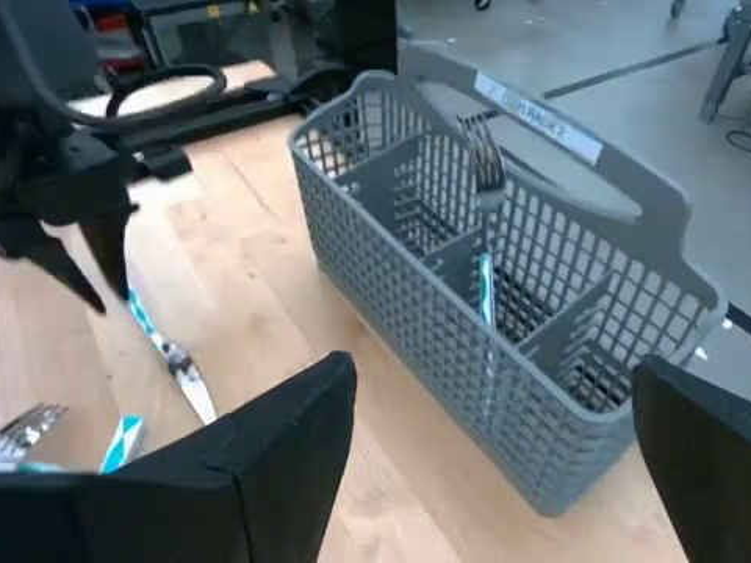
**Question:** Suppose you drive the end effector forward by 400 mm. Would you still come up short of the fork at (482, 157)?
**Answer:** No.

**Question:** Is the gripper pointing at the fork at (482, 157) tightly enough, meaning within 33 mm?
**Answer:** Yes.

